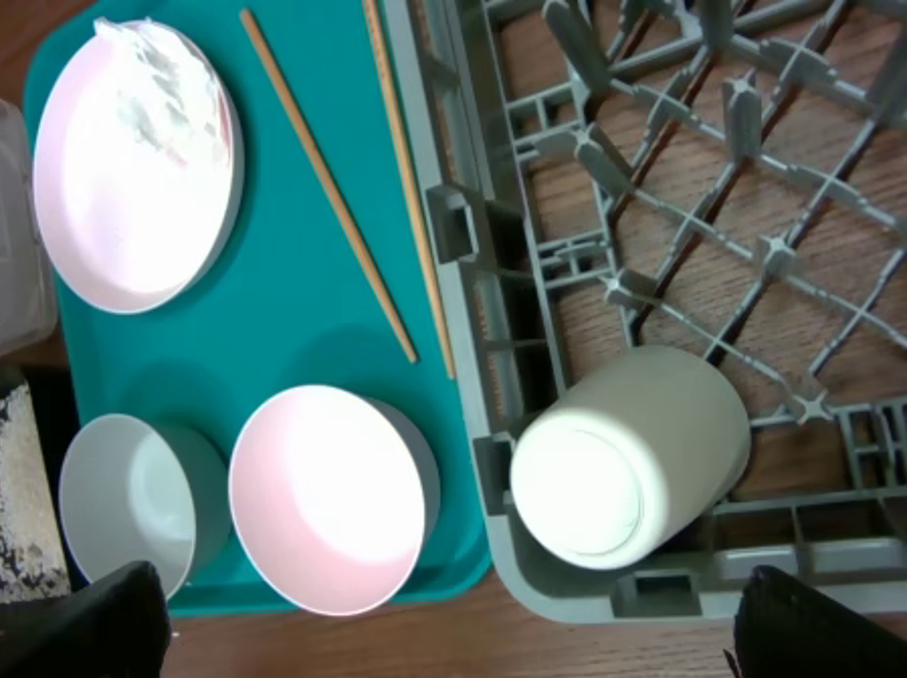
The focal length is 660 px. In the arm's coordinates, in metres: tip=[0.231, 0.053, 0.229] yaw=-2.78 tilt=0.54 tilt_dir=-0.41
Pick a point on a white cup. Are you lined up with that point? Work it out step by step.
White cup: at (631, 455)
Going straight down, the gripper lands at: (604, 451)
Gap right in the image: about 0.009 m
Gap up in the image: about 0.000 m
Image right, in the arm's axes = (cos(yaw), sin(yaw)) = (cos(-2.78), sin(-2.78)) = (-0.935, -0.354)
Image up, in the arm's axes = (-sin(yaw), cos(yaw)) = (0.354, -0.935)
Move = gap right * image right + gap up * image up = 0.009 * (-0.935, -0.354) + 0.000 * (0.354, -0.935) = (-0.008, -0.003) m
Goal = tip + move = (0.231, 0.053) + (-0.008, -0.003) = (0.223, 0.050) m
Distance to move = sqrt((-0.008)^2 + (-0.003)^2) = 0.009 m
Lined up (within 0.02 m)? 0.009 < 0.02, so yes
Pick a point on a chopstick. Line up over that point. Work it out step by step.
Chopstick: at (370, 269)
Going straight down, the gripper lands at: (604, 451)
Gap right in the image: about -0.151 m
Gap up in the image: about 0.070 m
Image right, in the arm's axes = (cos(yaw), sin(yaw)) = (cos(-2.78), sin(-2.78)) = (-0.935, -0.354)
Image up, in the arm's axes = (-sin(yaw), cos(yaw)) = (0.354, -0.935)
Move = gap right * image right + gap up * image up = -0.151 * (-0.935, -0.354) + 0.070 * (0.354, -0.935) = (0.166, -0.012) m
Goal = tip + move = (0.231, 0.053) + (0.166, -0.012) = (0.397, 0.041) m
Distance to move = sqrt(0.166^2 + (-0.012)^2) = 0.166 m
Lined up already (within 0.02 m)? 0.166 >= 0.02, so no
